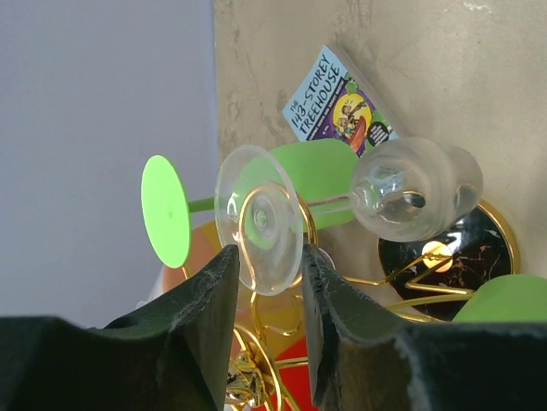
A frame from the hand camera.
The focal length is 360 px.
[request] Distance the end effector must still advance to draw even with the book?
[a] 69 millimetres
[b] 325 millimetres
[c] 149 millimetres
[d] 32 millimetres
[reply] b
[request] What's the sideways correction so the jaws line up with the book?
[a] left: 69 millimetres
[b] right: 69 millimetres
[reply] b
